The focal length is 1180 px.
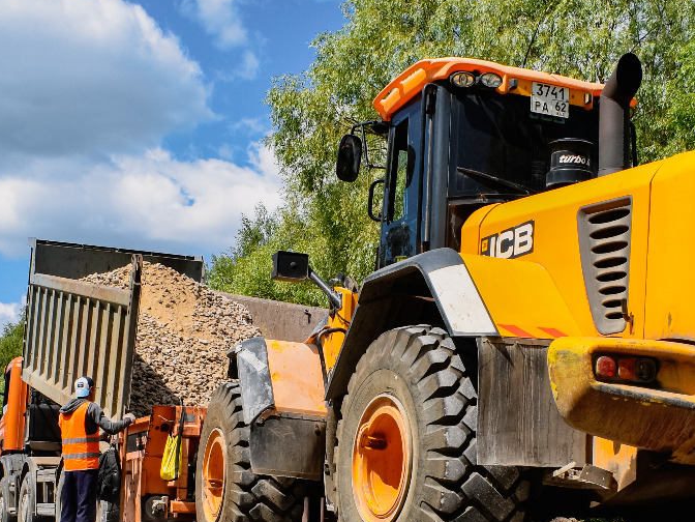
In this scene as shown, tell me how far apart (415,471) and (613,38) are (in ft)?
48.3

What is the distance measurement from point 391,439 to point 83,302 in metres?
7.26

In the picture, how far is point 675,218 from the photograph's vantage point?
5580 millimetres

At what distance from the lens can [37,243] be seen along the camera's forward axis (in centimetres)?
1447

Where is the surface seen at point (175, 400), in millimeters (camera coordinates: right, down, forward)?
(-1708, 1383, 11675)

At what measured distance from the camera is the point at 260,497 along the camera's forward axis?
804cm

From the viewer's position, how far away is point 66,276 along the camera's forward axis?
14425 millimetres

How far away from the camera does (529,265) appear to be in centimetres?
629

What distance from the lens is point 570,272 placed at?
6.12 m

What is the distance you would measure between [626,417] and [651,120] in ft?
49.7

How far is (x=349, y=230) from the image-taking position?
2193 centimetres

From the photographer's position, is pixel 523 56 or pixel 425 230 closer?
pixel 425 230

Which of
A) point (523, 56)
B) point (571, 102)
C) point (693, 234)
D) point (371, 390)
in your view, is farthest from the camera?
point (523, 56)

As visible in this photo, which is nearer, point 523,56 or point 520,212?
point 520,212

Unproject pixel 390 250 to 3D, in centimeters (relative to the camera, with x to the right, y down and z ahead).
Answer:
(29, -7, 786)

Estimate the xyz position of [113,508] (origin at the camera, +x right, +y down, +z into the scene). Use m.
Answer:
(-2.22, 2.34, 11.13)

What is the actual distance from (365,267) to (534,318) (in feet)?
47.9

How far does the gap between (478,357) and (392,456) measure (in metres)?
1.07

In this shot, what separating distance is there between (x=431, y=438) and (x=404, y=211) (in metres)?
2.23

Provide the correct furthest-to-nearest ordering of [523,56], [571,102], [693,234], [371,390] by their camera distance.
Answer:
[523,56] → [571,102] → [371,390] → [693,234]

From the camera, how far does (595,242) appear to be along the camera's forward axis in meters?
5.98

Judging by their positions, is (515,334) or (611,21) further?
(611,21)

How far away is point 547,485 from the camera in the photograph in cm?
616
